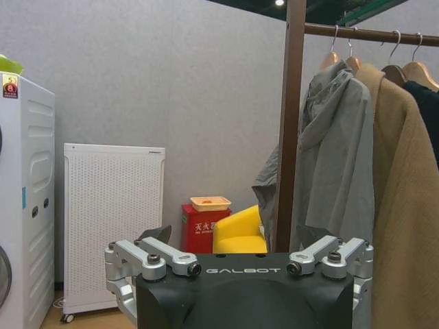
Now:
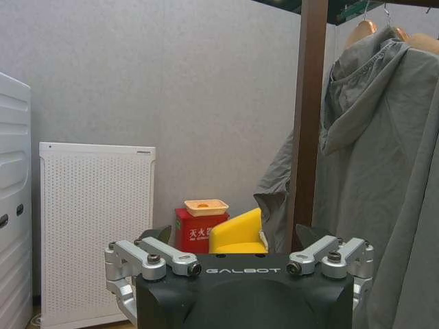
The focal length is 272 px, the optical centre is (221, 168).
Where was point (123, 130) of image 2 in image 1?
[135, 132]
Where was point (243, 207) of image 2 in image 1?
[244, 204]
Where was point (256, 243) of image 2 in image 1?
[256, 237]
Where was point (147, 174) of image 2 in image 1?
[158, 172]
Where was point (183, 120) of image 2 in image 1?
[189, 123]
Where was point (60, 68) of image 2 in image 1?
[79, 77]
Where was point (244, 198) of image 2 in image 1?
[244, 196]
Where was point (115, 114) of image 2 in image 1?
[128, 118]
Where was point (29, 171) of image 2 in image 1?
[52, 169]
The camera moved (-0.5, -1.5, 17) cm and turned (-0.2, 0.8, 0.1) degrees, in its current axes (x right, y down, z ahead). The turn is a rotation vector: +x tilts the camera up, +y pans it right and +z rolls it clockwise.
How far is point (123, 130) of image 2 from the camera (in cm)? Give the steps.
In image 1: (135, 132)
Lens distortion: small
Corrected for the turn = (135, 132) rotated by (0.2, -0.8, -0.1) degrees = (131, 131)
Parallax in x = 131 - 123 = 8 px, too small to triangulate
Depth by eye ≈ 180.5 cm
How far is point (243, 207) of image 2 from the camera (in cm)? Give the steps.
In image 1: (244, 204)
Lens distortion: small
Corrected for the turn = (244, 204) rotated by (0.2, -0.8, -0.1) degrees = (240, 203)
Parallax in y = 203 - 207 = -4 px, too small to triangulate
Depth by eye ≈ 222.3 cm
